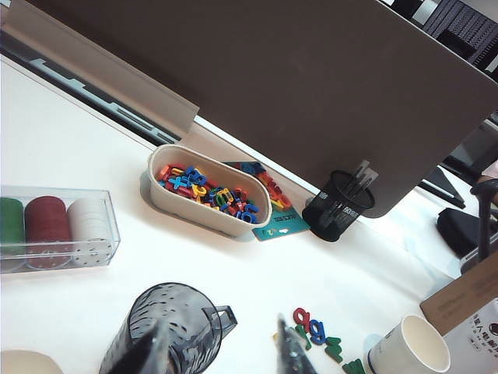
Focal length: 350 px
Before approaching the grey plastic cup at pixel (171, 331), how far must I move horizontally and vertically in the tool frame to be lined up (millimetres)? left by 72, down by 213
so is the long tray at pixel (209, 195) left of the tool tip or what yes
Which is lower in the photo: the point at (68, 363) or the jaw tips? the point at (68, 363)
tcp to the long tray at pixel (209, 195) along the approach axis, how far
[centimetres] 37.1
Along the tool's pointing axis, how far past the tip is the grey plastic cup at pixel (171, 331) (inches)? 6.0
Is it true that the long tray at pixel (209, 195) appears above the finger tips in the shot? yes
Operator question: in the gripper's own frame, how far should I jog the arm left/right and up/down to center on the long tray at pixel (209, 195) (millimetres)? left by 63, down by 202
